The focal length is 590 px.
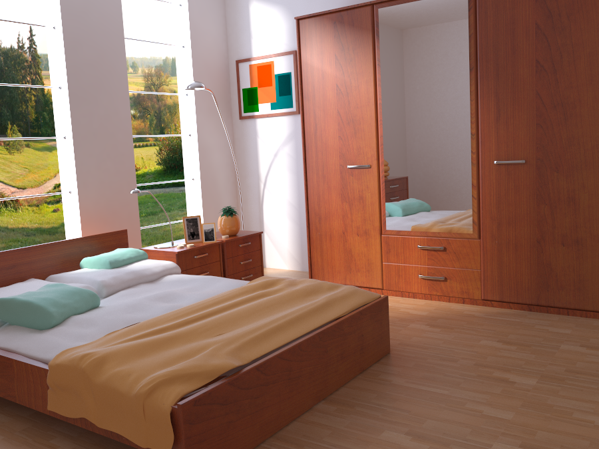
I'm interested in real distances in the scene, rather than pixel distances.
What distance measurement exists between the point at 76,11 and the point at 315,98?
1733 millimetres

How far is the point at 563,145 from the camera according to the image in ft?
11.0

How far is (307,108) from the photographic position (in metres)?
4.28

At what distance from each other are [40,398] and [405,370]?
1.57 meters

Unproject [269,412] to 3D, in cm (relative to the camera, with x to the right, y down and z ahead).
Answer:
(-11, 69, 218)

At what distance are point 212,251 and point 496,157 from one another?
1.97m

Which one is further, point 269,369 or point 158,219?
point 158,219

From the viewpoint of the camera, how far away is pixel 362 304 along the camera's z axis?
9.23 feet

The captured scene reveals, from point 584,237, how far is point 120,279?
2.63 meters

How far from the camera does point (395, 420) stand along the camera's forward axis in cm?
228

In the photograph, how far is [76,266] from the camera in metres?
3.74

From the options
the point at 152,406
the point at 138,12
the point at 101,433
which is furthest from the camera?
the point at 138,12

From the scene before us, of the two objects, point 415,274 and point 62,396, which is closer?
point 62,396

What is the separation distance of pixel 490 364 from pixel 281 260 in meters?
2.64

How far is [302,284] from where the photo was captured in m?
3.12

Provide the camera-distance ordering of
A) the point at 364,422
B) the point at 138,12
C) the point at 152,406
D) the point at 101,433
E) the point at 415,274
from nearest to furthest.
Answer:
the point at 152,406 → the point at 101,433 → the point at 364,422 → the point at 415,274 → the point at 138,12

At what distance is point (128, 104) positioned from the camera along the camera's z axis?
434 cm

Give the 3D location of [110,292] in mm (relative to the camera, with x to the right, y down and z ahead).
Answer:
(-1038, 373, 3242)

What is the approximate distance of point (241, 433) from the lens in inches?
81.0

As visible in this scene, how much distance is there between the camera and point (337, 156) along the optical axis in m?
4.19

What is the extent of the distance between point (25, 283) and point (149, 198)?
3.48m

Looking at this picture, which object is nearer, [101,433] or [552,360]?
[101,433]

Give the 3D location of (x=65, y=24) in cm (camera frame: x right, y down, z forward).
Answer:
(-156, -133, 389)
